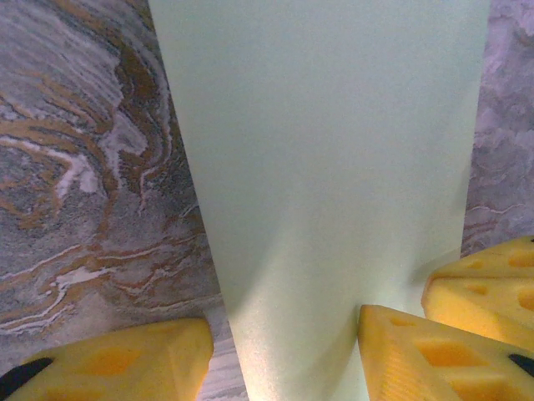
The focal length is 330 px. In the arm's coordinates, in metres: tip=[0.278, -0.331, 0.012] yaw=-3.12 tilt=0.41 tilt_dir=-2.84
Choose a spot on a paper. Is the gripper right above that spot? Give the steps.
Paper: at (284, 368)
Where the gripper would land: (275, 323)
Gap right in the picture ≈ 0.004 m
Gap up in the picture ≈ -0.018 m
Picture right, in the arm's axes = (cos(yaw), sin(yaw)) = (cos(-3.12), sin(-3.12)) = (-1.000, -0.022)
Picture up, in the arm's axes = (-sin(yaw), cos(yaw)) = (0.022, -1.000)
Move = gap right × picture right + gap up × picture up = 0.004 × (-1.000, -0.022) + (-0.018) × (0.022, -1.000) = (-0.004, 0.018) m
Target = tip + move = (0.278, -0.331) + (-0.004, 0.018) = (0.274, -0.313) m
Distance to move = √((-0.004)² + 0.018²) = 0.018 m
Lined up (within 0.02 m)? 0.018 < 0.02, so yes
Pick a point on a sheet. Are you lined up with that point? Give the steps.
Sheet: at (334, 167)
Where the gripper would land: (275, 323)
Gap right in the picture ≈ 0.017 m
Gap up in the picture ≈ 0.044 m
Picture right, in the arm's axes = (cos(yaw), sin(yaw)) = (cos(-3.12), sin(-3.12)) = (-1.000, -0.022)
Picture up, in the arm's axes = (-sin(yaw), cos(yaw)) = (0.022, -1.000)
Move = gap right × picture right + gap up × picture up = 0.017 × (-1.000, -0.022) + 0.044 × (0.022, -1.000) = (-0.016, -0.044) m
Target = tip + move = (0.278, -0.331) + (-0.016, -0.044) = (0.262, -0.375) m
Distance to move = √((-0.016)² + (-0.044)²) = 0.047 m
Lined up (within 0.02 m)? 0.047 ≥ 0.02, so no
